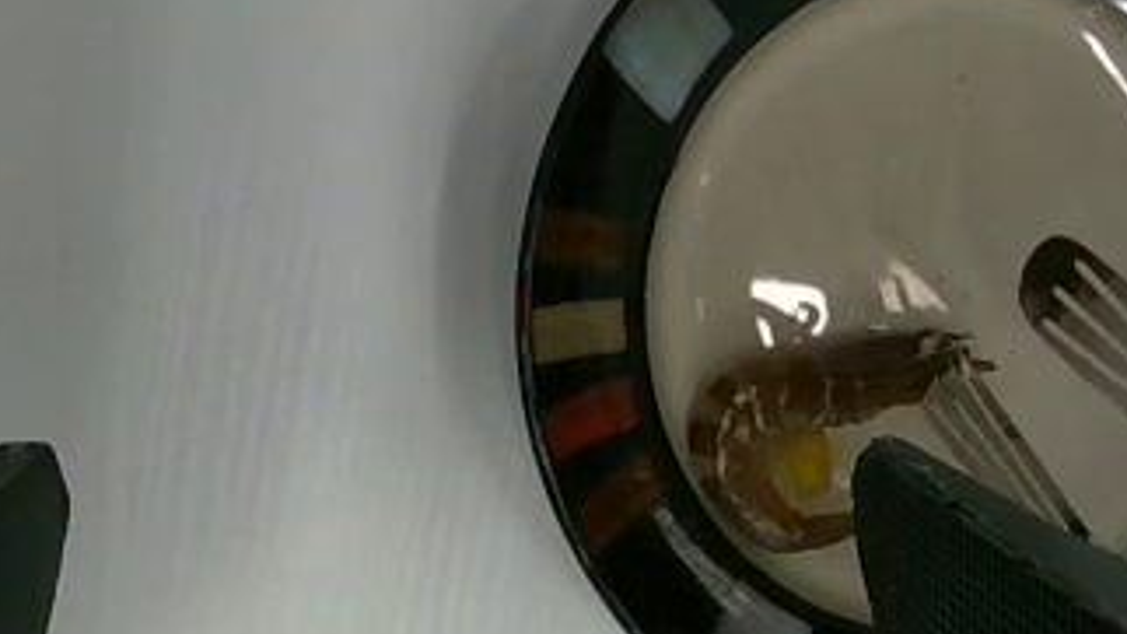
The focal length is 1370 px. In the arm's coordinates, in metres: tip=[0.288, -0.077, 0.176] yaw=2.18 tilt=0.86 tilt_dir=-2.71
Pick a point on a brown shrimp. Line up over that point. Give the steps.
Brown shrimp: pixel (764, 401)
Where the gripper would land: (307, 362)
Error right in the image ≈ 0.103 m
Error up in the image ≈ -0.010 m
Image right, in the arm's axes = (cos(yaw), sin(yaw)) = (cos(2.18), sin(2.18)) = (-0.572, 0.820)
Image up, in the arm's axes = (-sin(yaw), cos(yaw)) = (-0.820, -0.572)
Move = error right × image right + error up × image up = 0.103 × (-0.572, 0.820) + (-0.010) × (-0.820, -0.572) = (-0.051, 0.090) m
Target = tip + move = (0.288, -0.077) + (-0.051, 0.090) = (0.237, 0.013) m
Length of the move = √((-0.051)² + 0.090²) = 0.103 m
Already lined up (within 0.02 m)? 0.103 ≥ 0.02, so no
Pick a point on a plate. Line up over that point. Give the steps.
Plate: pixel (960, 36)
Where the gripper would land: (307, 362)
Error right in the image ≈ 0.153 m
Error up in the image ≈ 0.075 m
Image right, in the arm's axes = (cos(yaw), sin(yaw)) = (cos(2.18), sin(2.18)) = (-0.572, 0.820)
Image up, in the arm's axes = (-sin(yaw), cos(yaw)) = (-0.820, -0.572)
Move = error right × image right + error up × image up = 0.153 × (-0.572, 0.820) + 0.075 × (-0.820, -0.572) = (-0.149, 0.083) m
Target = tip + move = (0.288, -0.077) + (-0.149, 0.083) = (0.139, 0.006) m
Length of the move = √((-0.149)² + 0.083²) = 0.171 m
Already lined up (within 0.02 m)? 0.171 ≥ 0.02, so no
